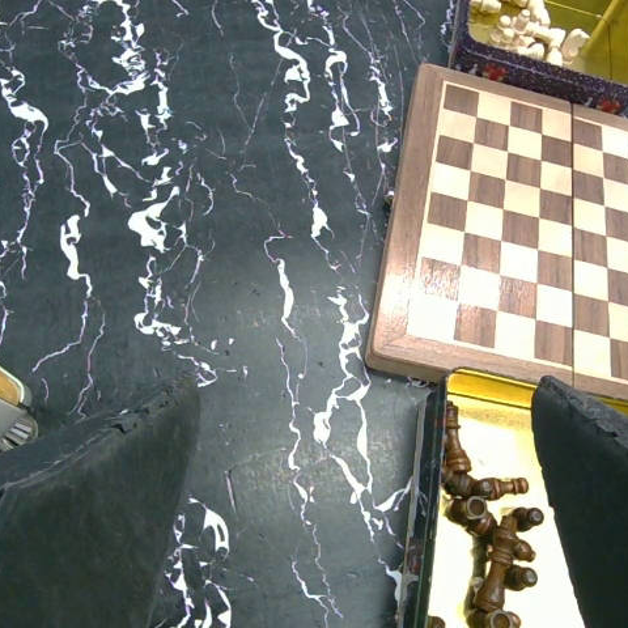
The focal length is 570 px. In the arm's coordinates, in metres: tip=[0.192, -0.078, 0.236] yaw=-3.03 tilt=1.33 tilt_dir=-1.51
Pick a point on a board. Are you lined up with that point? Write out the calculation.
Board: at (555, 251)
Spot straight below the gripper: (296, 504)
Offset right in the picture ≈ 0.186 m
Offset up in the picture ≈ 0.188 m
Picture right, in the arm's axes = (cos(yaw), sin(yaw)) = (cos(-3.03), sin(-3.03)) = (-0.994, -0.111)
Picture up, in the arm's axes = (-sin(yaw), cos(yaw)) = (0.111, -0.994)
Move = offset right · picture right + offset up · picture up = 0.186 · (-0.994, -0.111) + 0.188 · (0.111, -0.994) = (-0.164, -0.208) m
Target = tip + move = (0.192, -0.078) + (-0.164, -0.208) = (0.028, -0.286) m
Length of the move = √((-0.164)² + (-0.208)²) = 0.265 m
Lined up (within 0.02 m)? 0.265 ≥ 0.02, so no
